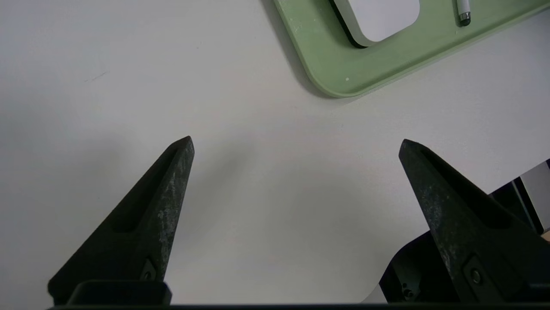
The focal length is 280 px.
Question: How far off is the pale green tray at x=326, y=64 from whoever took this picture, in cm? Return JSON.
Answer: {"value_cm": 23.6}

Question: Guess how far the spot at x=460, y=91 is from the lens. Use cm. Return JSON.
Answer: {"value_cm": 26.5}

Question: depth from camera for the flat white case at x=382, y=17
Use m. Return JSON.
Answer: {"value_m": 0.218}

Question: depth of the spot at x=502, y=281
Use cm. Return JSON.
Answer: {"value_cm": 6.7}

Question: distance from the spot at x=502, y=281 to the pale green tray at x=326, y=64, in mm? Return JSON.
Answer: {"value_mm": 201}

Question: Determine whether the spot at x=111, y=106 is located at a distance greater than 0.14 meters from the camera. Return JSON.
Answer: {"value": true}

